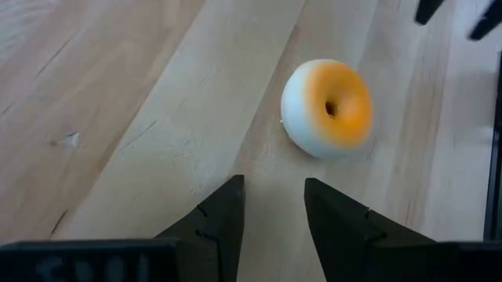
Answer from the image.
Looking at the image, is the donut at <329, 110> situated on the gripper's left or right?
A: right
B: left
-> A
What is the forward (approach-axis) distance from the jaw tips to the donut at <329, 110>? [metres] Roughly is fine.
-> 0.02 m
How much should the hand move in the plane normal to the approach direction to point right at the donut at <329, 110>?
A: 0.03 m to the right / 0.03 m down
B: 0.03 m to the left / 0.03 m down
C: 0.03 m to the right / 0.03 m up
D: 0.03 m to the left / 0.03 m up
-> C
